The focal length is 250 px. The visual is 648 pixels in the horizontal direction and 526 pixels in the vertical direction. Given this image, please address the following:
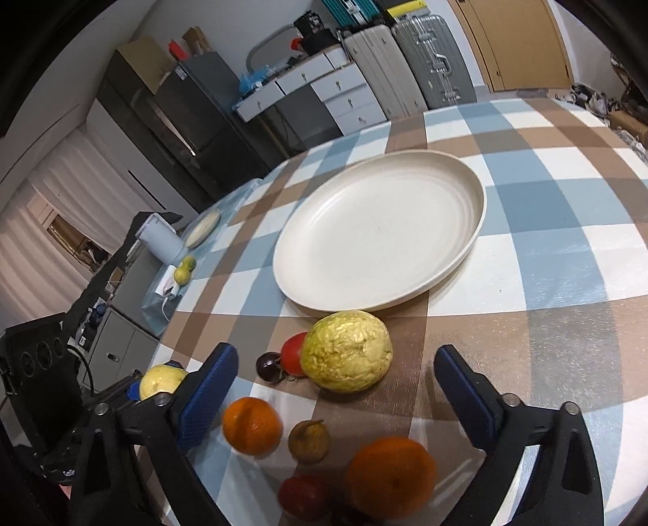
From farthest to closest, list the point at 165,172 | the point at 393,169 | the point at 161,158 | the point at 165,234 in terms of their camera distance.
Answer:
1. the point at 165,172
2. the point at 161,158
3. the point at 165,234
4. the point at 393,169

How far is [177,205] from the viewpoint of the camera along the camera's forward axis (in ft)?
8.626

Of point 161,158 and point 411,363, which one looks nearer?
point 411,363

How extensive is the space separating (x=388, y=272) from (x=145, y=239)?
1119mm

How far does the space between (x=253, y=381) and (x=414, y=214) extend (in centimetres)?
20.2

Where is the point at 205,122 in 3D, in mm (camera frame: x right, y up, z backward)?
(-1109, 1343, -1591)

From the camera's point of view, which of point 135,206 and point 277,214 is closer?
point 277,214

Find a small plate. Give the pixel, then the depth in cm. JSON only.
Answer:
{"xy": [202, 232], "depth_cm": 84.2}

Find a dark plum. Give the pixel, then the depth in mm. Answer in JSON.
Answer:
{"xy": [267, 366], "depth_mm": 166}

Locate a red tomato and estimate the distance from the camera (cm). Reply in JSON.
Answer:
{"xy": [292, 353], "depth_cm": 15.8}

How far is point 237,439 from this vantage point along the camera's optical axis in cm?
12.6

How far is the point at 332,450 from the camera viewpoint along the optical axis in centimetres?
12.6

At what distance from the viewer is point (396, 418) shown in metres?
0.122

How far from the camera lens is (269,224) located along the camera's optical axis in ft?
1.178

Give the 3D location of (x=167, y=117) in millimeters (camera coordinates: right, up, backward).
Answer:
(-1569, 1522, -1545)

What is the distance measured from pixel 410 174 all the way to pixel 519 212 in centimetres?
12.3

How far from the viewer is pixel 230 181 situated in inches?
85.14

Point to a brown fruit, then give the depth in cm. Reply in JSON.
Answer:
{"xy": [308, 440], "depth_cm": 11.7}

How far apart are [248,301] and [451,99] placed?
168.9cm

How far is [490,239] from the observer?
0.158 metres

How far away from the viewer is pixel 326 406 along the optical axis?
14.8 centimetres
